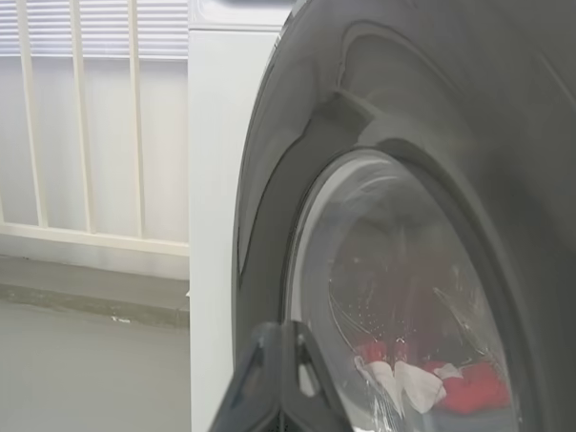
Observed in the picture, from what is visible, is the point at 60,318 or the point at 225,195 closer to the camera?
the point at 225,195

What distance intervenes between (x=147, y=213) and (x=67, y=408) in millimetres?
543

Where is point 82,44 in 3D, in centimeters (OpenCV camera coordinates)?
(-49.8, -41.4, 115.9)

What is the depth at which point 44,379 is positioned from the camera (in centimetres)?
106.0

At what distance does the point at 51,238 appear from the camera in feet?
4.537

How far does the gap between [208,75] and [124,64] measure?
81.9 cm

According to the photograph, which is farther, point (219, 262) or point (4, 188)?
point (4, 188)

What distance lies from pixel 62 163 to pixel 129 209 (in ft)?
0.719

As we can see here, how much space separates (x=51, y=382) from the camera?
1045 millimetres

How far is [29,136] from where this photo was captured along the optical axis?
50.74 inches

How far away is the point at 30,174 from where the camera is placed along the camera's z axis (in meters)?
1.331

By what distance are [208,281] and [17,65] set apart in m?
1.052

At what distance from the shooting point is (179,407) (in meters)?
0.968

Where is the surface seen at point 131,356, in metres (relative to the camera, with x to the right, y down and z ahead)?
(-0.399, 0.357, 1.166)

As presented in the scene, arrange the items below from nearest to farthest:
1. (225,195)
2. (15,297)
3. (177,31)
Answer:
(225,195), (177,31), (15,297)

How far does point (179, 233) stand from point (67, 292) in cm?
39.8

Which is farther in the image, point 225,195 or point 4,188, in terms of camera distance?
point 4,188

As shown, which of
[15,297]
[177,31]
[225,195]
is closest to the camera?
[225,195]

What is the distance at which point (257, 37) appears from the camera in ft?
1.430

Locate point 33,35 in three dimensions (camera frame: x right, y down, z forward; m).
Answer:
(-0.629, -0.445, 1.181)

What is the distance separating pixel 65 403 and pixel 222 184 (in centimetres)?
78.4

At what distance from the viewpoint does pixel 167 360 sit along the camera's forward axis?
45.07 inches

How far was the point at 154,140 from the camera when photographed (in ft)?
4.010
